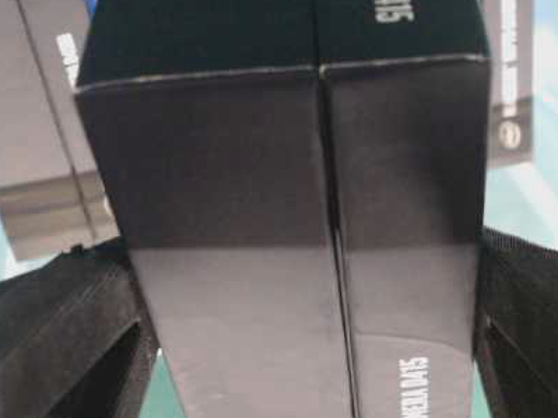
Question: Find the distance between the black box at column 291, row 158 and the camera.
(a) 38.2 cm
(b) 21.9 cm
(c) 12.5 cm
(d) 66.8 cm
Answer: c

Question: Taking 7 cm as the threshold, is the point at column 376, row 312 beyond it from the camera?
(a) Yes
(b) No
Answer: a

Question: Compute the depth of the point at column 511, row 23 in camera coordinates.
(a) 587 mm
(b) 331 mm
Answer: b

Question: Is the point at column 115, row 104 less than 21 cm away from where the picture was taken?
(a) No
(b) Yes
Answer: b

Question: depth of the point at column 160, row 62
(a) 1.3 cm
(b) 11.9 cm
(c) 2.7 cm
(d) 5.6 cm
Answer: b

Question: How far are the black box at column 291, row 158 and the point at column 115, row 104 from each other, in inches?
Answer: 1.0 in

